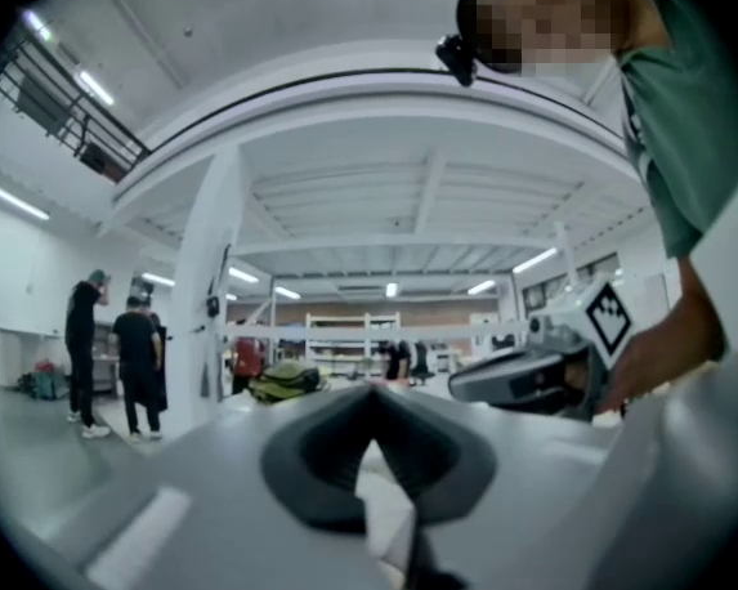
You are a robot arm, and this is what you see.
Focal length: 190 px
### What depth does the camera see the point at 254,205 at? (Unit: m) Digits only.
1.87

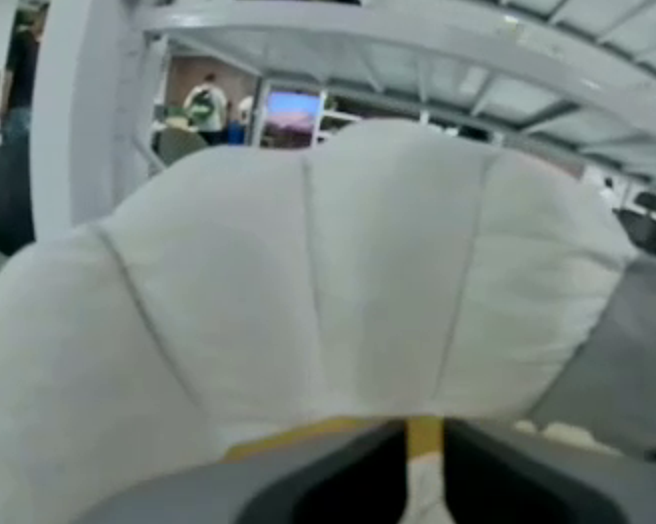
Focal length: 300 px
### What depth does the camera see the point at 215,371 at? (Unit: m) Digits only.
0.31

